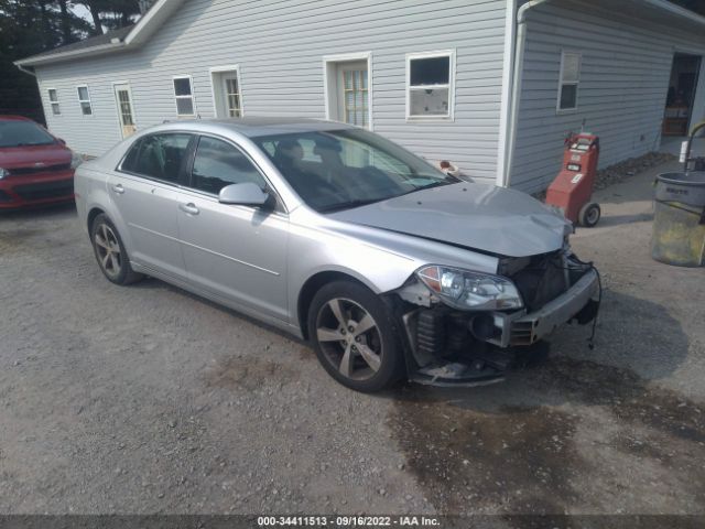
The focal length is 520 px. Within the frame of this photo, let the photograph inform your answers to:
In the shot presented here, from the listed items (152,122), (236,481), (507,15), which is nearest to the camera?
(236,481)

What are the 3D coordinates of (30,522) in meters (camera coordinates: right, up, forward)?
(-1.47, -1.18, 2.37)

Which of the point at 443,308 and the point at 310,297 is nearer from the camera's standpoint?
the point at 443,308

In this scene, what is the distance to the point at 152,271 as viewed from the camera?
4.64 meters

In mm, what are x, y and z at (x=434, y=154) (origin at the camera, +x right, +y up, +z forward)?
(1425, 1903, 9008)

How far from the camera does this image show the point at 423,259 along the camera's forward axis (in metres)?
2.83

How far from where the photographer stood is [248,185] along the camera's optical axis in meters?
3.40

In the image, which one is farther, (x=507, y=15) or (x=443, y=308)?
(x=507, y=15)

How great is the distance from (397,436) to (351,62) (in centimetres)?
844

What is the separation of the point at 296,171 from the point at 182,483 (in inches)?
81.0

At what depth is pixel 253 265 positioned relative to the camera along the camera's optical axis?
141 inches

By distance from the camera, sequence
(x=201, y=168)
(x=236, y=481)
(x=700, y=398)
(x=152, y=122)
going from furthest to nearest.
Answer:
1. (x=152, y=122)
2. (x=201, y=168)
3. (x=700, y=398)
4. (x=236, y=481)

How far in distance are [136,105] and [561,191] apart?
41.7ft

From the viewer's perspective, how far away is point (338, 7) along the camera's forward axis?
9.42 meters

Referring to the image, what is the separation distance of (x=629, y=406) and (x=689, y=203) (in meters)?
3.05

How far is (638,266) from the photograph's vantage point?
17.8 ft

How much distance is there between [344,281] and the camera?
3.11 meters

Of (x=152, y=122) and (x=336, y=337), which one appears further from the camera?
(x=152, y=122)

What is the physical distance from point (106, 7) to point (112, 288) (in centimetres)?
3857

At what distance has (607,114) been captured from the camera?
11.0 metres

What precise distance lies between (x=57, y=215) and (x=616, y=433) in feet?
29.7

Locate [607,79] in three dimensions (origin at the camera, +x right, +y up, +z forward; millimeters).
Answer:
(5226, 3781, 10633)

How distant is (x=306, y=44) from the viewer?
1016cm
